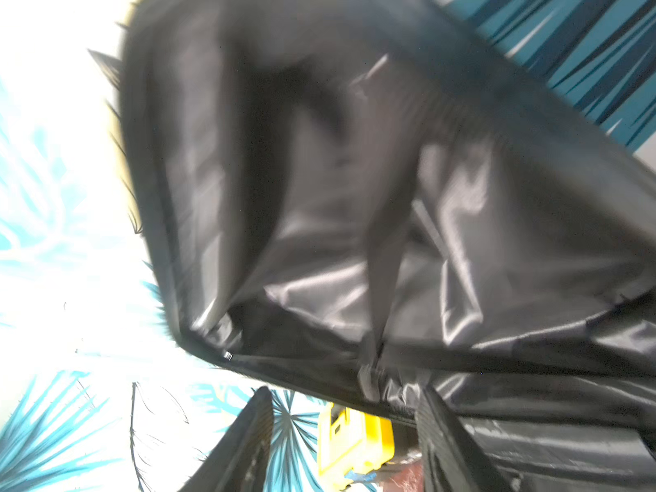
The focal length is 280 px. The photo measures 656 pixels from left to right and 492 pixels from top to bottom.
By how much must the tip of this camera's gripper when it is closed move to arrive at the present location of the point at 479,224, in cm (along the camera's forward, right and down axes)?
(6.8, 8.7, -6.2)

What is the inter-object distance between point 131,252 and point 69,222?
0.066m

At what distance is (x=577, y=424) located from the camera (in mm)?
227

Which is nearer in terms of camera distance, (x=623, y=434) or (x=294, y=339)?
(x=623, y=434)

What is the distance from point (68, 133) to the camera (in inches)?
9.55

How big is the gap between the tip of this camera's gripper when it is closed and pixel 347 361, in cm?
32.1

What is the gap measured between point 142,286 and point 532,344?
0.514 m

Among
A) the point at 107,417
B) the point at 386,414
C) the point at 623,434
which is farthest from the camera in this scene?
the point at 107,417

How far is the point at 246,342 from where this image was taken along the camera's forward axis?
0.377 meters

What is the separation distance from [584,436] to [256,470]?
0.955 ft

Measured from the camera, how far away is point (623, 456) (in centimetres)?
20.5

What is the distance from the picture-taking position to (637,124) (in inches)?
6.36

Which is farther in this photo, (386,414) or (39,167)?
(386,414)

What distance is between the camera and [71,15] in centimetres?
17.7

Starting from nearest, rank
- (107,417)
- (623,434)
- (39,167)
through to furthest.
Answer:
1. (623,434)
2. (39,167)
3. (107,417)

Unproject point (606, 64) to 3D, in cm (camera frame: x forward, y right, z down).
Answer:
(14.0, 15.2, -9.2)

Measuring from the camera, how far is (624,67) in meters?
0.140

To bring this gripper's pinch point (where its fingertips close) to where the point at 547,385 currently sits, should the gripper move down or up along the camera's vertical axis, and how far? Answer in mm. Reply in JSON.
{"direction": "down", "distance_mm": 76}

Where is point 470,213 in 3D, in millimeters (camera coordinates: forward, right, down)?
(160, 86, -18)

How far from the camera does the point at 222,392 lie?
835mm

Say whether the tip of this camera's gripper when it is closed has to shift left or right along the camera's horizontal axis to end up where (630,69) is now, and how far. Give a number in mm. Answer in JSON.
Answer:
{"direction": "right", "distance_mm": 159}

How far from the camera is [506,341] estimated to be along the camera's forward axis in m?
0.274

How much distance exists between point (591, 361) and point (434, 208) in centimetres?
20.0

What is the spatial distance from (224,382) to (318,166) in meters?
0.849

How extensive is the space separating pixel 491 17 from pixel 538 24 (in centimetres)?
2.5

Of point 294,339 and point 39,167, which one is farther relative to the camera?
point 294,339

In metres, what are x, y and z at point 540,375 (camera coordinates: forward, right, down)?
(0.264, 0.213, 0.121)
